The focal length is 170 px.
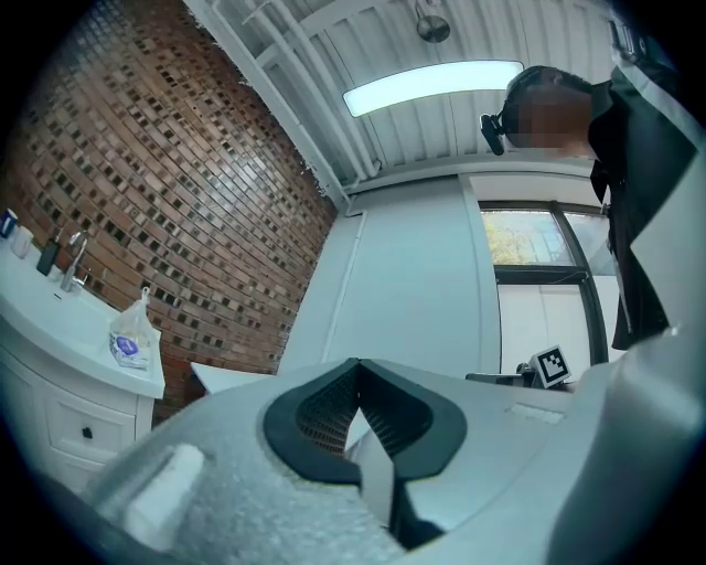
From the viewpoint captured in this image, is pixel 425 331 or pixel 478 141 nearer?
pixel 425 331

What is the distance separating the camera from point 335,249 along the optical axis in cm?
150.7

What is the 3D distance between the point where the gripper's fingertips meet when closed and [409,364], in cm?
84.7

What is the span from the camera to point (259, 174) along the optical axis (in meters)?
0.962

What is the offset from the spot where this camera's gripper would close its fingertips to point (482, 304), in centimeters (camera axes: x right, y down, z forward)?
(66.2, 9.0, 63.4)

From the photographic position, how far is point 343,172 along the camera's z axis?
5.946 feet

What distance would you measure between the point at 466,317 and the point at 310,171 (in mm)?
1714

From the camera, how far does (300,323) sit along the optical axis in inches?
49.13

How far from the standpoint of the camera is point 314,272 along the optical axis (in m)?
1.488

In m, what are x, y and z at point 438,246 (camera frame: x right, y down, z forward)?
(0.578, -0.211, 1.075)

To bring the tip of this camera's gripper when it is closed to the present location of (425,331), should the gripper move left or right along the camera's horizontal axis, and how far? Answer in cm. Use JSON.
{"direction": "right", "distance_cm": 37.6}

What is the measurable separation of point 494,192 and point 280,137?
2018 mm

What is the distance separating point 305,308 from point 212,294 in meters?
0.696

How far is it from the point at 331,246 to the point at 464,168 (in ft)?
4.899

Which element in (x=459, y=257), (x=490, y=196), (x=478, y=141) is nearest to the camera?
(x=459, y=257)

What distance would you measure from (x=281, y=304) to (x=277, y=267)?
0.277m

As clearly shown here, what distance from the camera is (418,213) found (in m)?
1.311

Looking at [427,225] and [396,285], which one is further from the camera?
[427,225]

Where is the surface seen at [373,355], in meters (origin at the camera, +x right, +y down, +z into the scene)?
(0.104, 0.458, 0.901)

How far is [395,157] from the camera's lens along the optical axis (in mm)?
1531

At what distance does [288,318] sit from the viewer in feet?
4.066

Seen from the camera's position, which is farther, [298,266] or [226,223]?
[298,266]

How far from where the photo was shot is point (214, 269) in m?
0.765

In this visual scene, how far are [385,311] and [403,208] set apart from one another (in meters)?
0.980

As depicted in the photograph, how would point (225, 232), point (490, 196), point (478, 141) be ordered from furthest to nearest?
point (490, 196)
point (478, 141)
point (225, 232)

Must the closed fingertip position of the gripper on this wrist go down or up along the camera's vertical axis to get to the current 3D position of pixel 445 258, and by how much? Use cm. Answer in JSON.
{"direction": "up", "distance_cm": 17.2}

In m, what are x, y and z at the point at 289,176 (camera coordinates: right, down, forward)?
(-0.543, -0.834, 1.195)
